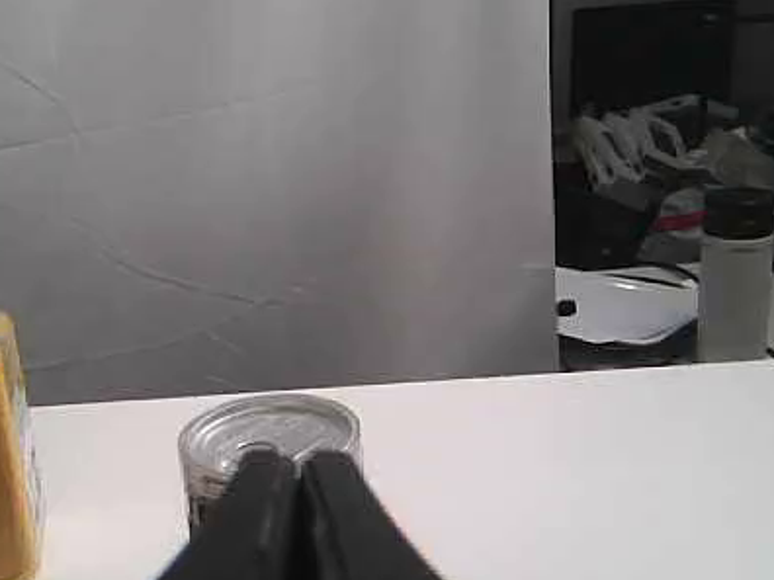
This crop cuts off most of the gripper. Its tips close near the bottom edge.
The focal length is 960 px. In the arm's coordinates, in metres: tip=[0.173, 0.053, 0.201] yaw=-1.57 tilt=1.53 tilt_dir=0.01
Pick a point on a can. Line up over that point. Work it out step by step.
Can: pixel (249, 428)
Going straight down, the gripper lands: below the picture
Offset right in the picture ~ -0.025 m
Offset up in the picture ~ 0.255 m
Picture right, in the arm's axes = (cos(yaw), sin(yaw)) = (cos(-1.57), sin(-1.57)) = (0.001, -1.000)
Picture up, in the arm's axes = (-sin(yaw), cos(yaw)) = (1.000, 0.001)
Move = offset right * picture right + offset up * picture up = -0.025 * (0.001, -1.000) + 0.255 * (1.000, 0.001) = (0.255, 0.025) m
Goal = tip + move = (0.173, 0.053) + (0.255, 0.025) = (0.428, 0.078) m
Length of the move = sqrt(0.255**2 + 0.025**2) = 0.256 m
Lined up already (within 0.02 m)? 0.256 >= 0.02, so no
